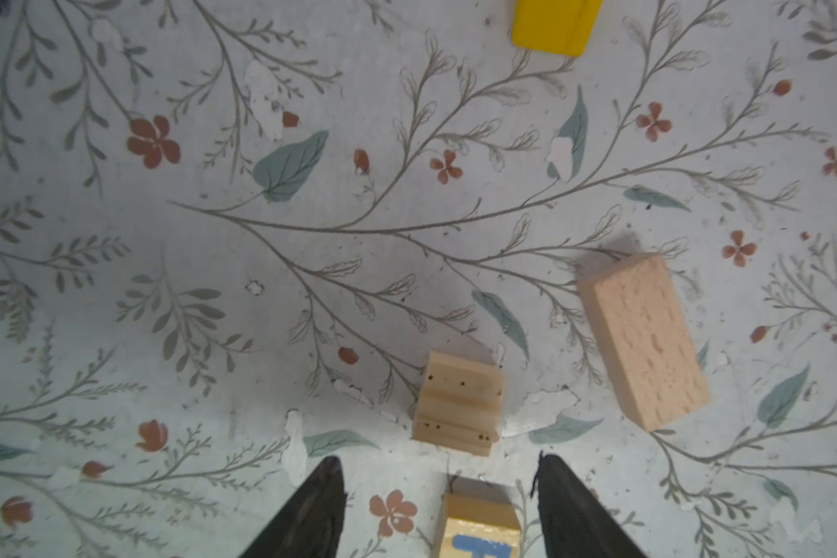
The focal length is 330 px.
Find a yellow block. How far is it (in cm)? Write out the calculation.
Pixel: (555, 19)
Edge pixels: (516, 13), (592, 25)
Apparent size = sqrt((592 - 516)^2 + (25 - 13)^2) = 77 px
True size: about 2.9 cm
Depth = focal length * true size / apparent size = 330 * 2.9 / 77 = 12.4 cm
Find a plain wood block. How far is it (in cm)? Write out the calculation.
Pixel: (634, 310)
Edge pixels: (617, 263), (673, 420)
Apparent size = sqrt((673 - 617)^2 + (420 - 263)^2) = 167 px
True size: about 6.1 cm
Depth = focal length * true size / apparent size = 330 * 6.1 / 167 = 12.1 cm
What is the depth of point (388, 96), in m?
0.128
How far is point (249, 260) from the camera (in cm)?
12.8
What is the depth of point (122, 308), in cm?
12.6
